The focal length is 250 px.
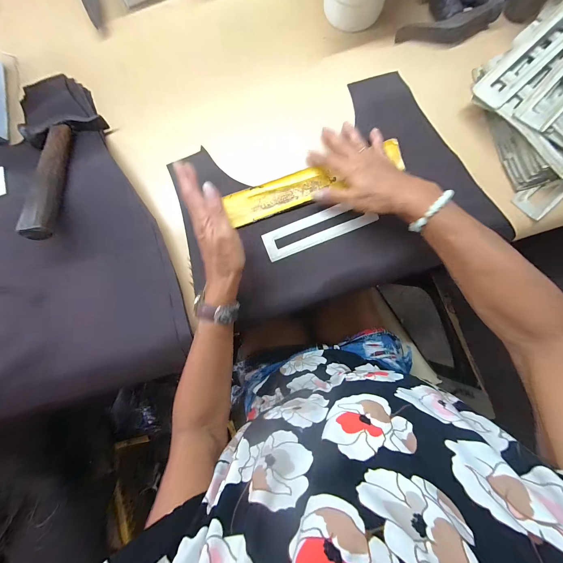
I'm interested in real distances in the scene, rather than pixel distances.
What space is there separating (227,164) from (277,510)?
529 millimetres

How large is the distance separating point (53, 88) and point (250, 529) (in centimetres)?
59.3

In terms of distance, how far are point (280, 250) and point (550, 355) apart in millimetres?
294

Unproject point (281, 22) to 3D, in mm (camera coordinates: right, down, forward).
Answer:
(0, -411, 392)

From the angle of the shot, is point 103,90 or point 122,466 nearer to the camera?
point 103,90

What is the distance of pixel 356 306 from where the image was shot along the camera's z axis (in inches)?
19.38

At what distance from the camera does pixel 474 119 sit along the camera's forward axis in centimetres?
33.6

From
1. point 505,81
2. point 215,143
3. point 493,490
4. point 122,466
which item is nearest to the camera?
point 493,490

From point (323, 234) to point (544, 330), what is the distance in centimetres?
24.5

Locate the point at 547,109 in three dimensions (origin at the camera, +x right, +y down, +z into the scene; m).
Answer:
(0.323, -0.209, 0.300)

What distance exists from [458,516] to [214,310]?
10.24 inches

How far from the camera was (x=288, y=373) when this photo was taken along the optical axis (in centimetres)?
42.5

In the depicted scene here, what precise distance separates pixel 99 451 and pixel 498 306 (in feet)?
4.279

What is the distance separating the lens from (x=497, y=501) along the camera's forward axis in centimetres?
15.3

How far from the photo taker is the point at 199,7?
1.233 ft

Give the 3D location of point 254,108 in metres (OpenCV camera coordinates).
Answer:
(-0.050, -0.326, 0.465)

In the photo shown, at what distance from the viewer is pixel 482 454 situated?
0.183 metres

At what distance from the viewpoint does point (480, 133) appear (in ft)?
1.103

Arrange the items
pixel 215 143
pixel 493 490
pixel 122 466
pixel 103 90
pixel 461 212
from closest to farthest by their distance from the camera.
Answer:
pixel 493 490 → pixel 461 212 → pixel 103 90 → pixel 215 143 → pixel 122 466

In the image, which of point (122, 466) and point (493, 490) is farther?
point (122, 466)

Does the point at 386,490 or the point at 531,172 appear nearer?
the point at 386,490

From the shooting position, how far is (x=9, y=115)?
377mm

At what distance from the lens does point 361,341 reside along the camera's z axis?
459 millimetres
